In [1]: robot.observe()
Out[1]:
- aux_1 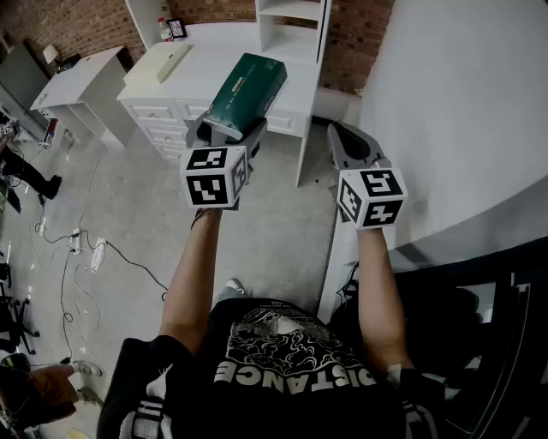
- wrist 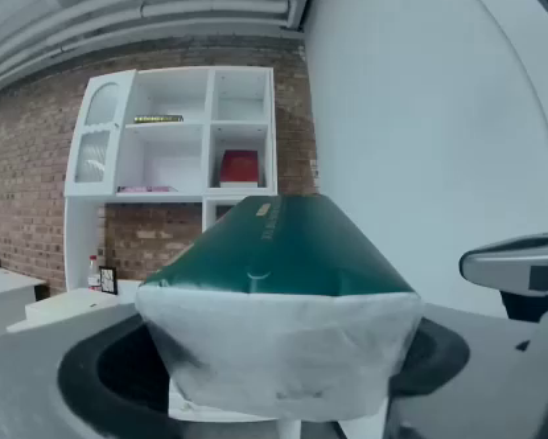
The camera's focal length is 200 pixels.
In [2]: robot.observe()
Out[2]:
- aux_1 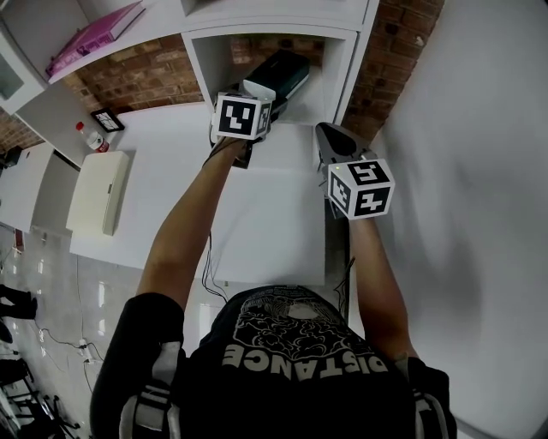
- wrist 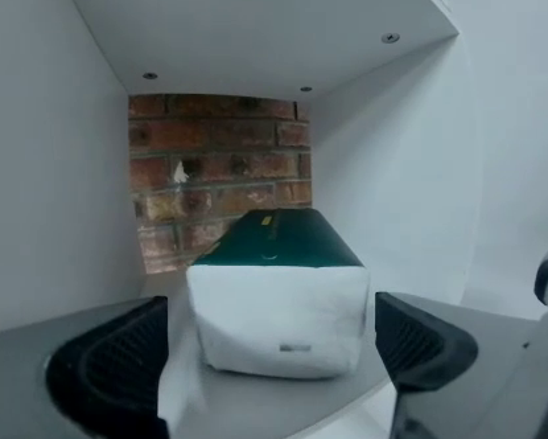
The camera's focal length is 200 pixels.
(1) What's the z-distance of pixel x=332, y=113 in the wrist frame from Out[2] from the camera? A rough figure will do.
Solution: 24 centimeters
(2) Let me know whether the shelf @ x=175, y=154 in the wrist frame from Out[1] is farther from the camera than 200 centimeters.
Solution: no
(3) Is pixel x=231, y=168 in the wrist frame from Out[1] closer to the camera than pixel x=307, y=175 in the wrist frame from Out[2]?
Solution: no
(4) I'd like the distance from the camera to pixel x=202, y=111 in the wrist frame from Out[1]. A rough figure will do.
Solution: 103 centimeters
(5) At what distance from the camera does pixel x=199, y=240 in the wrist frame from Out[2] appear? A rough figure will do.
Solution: 34 centimeters
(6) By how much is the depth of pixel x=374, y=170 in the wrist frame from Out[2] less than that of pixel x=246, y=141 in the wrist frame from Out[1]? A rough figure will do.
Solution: 79 centimeters
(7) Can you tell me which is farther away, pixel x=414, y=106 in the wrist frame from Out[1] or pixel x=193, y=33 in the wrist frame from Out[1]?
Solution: pixel x=193, y=33 in the wrist frame from Out[1]
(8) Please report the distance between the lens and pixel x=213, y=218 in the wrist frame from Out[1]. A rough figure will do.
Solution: 94 centimeters
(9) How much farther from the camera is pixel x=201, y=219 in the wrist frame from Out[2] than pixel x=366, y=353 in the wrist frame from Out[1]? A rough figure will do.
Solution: 26 centimeters
